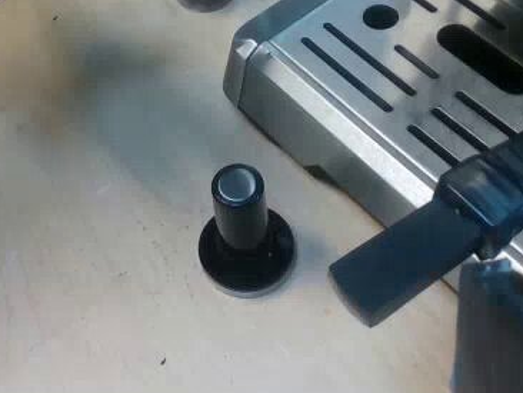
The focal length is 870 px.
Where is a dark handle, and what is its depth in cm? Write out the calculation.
Pixel: (452, 235)
Endpoints: (462, 163), (518, 231)
Apparent size = sqrt((518 - 462)^2 + (231 - 163)^2) = 88 px
Physical size ≈ 2.8 cm
Depth = focal length * physical size / apparent size = 870 * 2.8 / 88 = 27.7 cm
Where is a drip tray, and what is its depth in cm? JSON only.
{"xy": [395, 35], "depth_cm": 46.2}
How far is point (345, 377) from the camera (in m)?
0.417
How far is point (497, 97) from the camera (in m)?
0.430
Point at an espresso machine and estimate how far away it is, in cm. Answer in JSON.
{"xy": [280, 49], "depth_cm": 46.6}
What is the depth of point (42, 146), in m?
0.523
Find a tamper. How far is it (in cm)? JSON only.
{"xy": [245, 235], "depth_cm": 42.5}
